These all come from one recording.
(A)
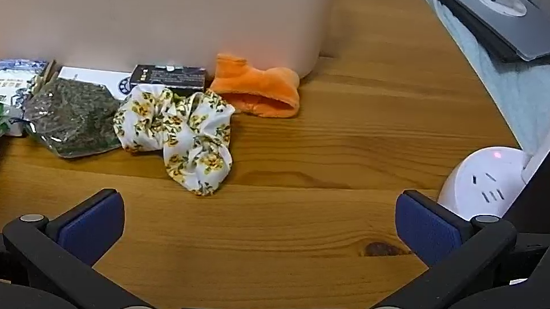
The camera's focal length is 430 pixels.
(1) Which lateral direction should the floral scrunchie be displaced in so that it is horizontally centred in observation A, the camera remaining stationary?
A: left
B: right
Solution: B: right
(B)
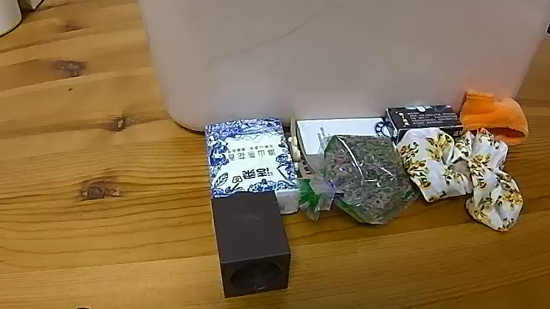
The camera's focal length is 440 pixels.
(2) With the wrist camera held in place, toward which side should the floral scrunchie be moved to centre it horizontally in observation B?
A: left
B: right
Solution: A: left
